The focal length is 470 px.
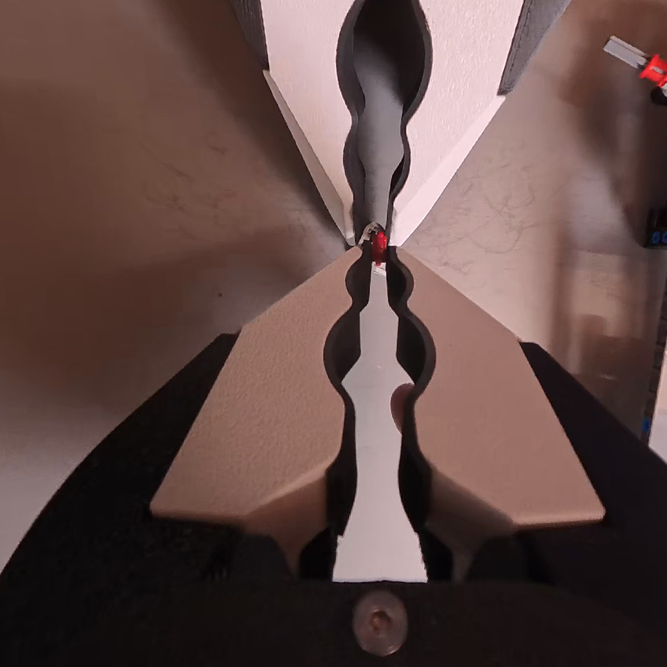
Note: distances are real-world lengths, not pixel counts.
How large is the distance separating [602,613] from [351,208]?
12.1 centimetres

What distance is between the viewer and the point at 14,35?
0.536 feet

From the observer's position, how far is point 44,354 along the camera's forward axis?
7.05 inches

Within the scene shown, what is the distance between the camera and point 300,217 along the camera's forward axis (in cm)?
17.3

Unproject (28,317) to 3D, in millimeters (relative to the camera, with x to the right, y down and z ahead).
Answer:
(-104, -8, 177)

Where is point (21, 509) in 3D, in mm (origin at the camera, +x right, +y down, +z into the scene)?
(-107, 59, 187)

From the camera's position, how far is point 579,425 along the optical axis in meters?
0.074

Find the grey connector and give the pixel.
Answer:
(367, 233)

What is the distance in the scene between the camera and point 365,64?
165mm

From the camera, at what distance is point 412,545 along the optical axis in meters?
0.191

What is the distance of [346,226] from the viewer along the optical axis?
0.508 ft

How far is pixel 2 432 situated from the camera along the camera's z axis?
0.600 ft
